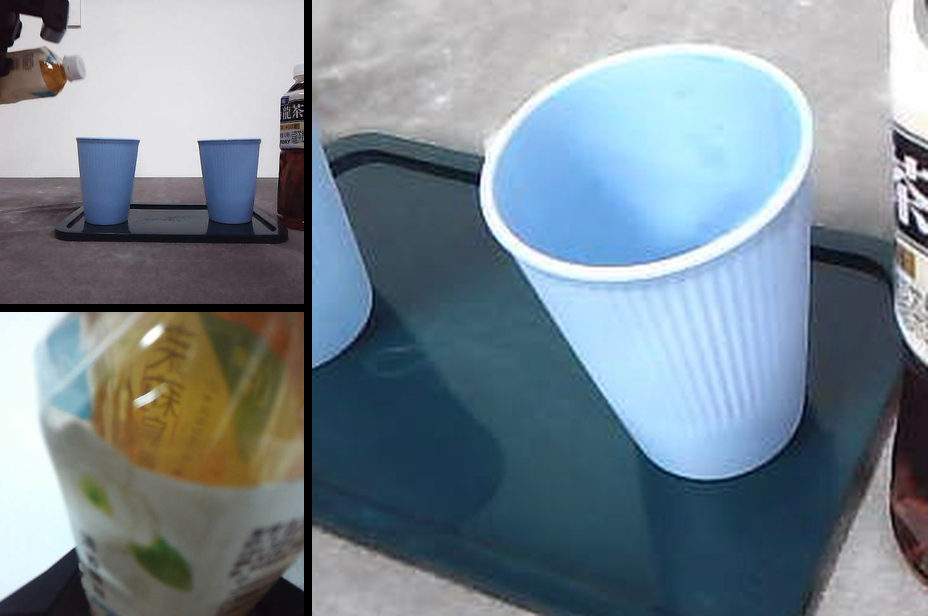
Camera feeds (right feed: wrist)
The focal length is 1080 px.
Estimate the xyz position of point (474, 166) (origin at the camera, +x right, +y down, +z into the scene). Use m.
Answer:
(-0.058, -0.056, 0.442)

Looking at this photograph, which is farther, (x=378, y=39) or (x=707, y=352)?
(x=378, y=39)

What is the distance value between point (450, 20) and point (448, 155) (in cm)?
10.4

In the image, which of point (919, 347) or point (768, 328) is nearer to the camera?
point (919, 347)

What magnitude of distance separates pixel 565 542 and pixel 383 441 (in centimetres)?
7.9

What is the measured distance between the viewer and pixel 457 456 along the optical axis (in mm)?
353

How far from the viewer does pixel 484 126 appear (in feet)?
1.529

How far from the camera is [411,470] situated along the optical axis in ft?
1.160

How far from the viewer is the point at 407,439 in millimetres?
362

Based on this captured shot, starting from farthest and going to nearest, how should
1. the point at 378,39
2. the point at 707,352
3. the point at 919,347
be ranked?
1. the point at 378,39
2. the point at 707,352
3. the point at 919,347

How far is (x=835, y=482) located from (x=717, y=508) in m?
0.036

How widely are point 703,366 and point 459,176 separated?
0.201 m

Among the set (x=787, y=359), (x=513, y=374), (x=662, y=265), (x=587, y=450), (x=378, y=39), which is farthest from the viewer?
(x=378, y=39)

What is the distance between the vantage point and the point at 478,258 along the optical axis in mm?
411

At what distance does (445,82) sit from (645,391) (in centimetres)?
25.3

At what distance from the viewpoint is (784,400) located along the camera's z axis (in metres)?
0.309

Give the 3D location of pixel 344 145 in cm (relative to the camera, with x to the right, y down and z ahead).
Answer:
(-11.6, -6.8, 46.8)

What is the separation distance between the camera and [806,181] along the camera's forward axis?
0.839 ft

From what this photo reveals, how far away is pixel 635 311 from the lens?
0.254m

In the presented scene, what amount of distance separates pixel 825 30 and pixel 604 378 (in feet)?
0.772

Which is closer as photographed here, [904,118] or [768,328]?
[904,118]

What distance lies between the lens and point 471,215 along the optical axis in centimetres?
42.8

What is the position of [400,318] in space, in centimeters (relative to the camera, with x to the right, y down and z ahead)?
(-8.0, 0.4, 39.9)
